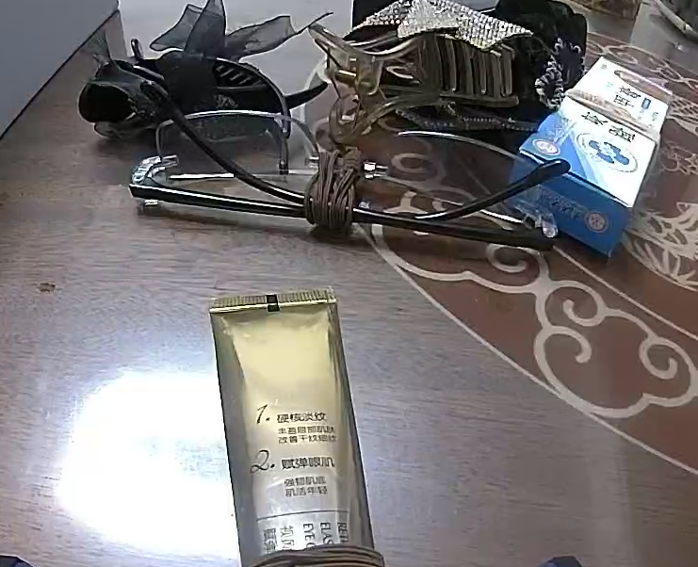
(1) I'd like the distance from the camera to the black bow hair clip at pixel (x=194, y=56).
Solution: 19.2 cm.
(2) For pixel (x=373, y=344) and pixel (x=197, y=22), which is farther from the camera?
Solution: Pixel (x=197, y=22).
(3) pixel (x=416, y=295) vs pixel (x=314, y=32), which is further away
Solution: Pixel (x=314, y=32).
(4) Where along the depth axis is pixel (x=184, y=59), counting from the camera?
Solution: 19.0 cm.
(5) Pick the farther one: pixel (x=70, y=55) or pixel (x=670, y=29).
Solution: Pixel (x=670, y=29).
